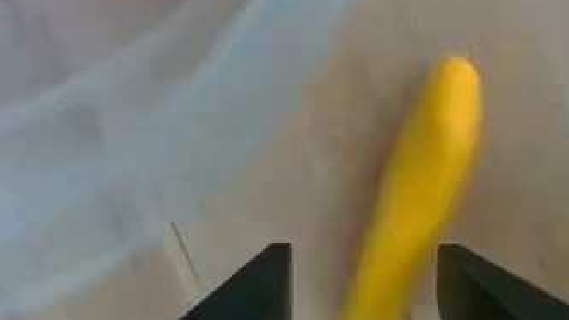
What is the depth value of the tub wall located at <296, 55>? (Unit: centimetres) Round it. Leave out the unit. 11
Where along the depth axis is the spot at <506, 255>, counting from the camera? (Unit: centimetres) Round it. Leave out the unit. 11
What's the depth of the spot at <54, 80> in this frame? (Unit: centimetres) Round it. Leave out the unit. 13
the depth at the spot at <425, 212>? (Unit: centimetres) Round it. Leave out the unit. 11
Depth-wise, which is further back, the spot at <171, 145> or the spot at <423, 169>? spot at <171, 145>
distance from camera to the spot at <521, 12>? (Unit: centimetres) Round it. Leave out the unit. 10
